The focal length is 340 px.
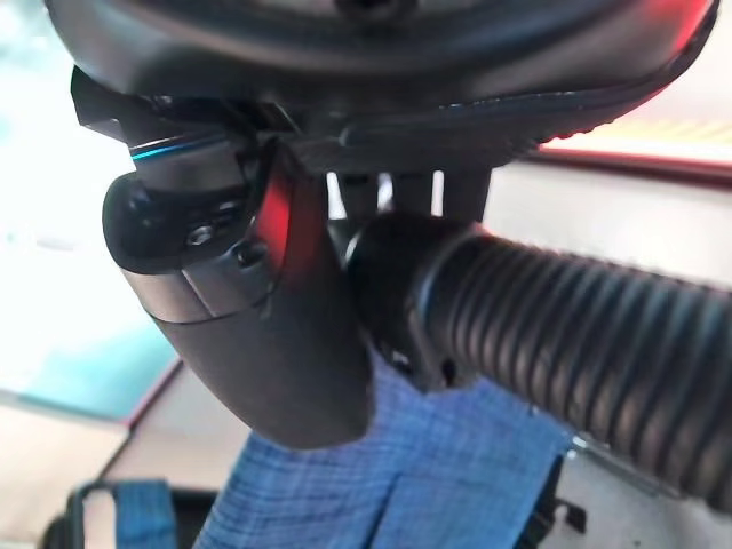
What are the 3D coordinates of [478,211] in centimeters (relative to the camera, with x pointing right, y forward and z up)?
(3.8, 11.4, 2.5)

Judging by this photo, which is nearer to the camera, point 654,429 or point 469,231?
point 654,429

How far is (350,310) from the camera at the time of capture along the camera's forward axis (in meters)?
0.079

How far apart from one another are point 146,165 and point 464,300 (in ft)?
0.182

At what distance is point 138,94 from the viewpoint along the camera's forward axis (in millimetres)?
45

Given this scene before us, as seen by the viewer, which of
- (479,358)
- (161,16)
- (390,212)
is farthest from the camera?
(390,212)

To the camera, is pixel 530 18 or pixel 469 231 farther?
pixel 469 231

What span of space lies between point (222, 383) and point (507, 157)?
7.0 centimetres

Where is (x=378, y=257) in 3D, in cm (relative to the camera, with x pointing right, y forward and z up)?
(0.3, 7.8, 0.7)

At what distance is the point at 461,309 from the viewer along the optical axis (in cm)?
6.4

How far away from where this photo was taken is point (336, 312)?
7.4cm

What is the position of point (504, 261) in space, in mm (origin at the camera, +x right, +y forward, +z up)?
(25, 62, 5)

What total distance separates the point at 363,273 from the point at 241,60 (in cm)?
4.9

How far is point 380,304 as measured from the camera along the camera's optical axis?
77 mm

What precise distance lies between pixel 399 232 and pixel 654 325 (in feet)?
0.157

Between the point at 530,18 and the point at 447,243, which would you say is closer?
the point at 530,18

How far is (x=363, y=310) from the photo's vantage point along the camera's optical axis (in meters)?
0.082

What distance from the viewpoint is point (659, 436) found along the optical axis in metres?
0.044

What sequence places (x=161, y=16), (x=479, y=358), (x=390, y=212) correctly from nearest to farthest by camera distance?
(x=161, y=16) < (x=479, y=358) < (x=390, y=212)

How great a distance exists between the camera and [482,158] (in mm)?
61

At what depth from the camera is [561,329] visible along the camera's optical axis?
53 millimetres
